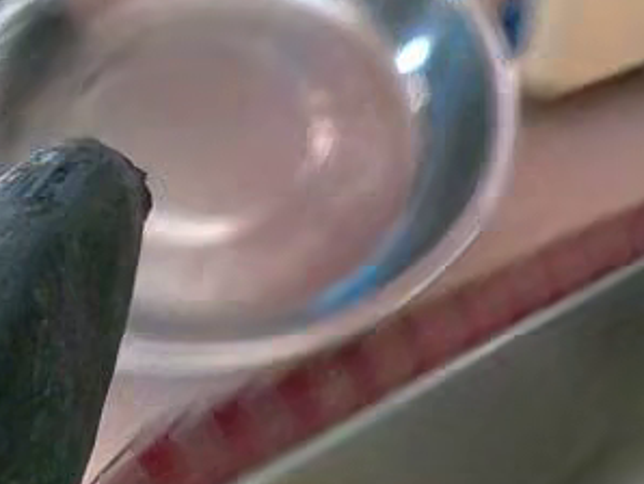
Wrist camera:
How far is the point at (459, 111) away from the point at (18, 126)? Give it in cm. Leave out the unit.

12.4

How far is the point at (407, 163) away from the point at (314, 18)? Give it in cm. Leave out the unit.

5.8

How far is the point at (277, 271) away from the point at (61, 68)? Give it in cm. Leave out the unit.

9.0

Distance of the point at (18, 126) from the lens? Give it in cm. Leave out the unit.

24.3

